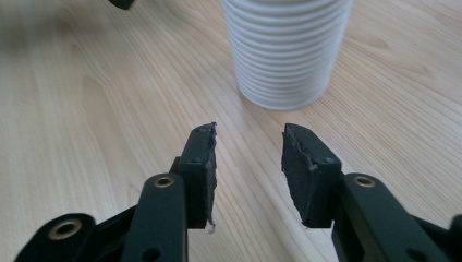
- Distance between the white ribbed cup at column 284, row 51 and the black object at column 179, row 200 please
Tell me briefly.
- That's roughly 9.3cm.
